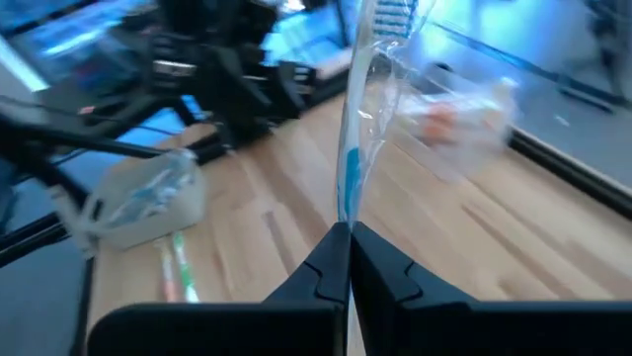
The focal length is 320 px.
* **pixel <530, 37> depth:** 2.174 m
* **farther object (pixel <510, 187> | pixel <60, 141>):** Pixel <60, 141>
* **which nearer pixel <316, 272> vs pixel <87, 151>:** Pixel <316, 272>
* **depth of pixel <311, 243>:** 0.494 m
* **pixel <54, 15> depth:** 2.852 m
* **measured distance pixel <54, 15> to pixel <530, 37>:** 3.934 m
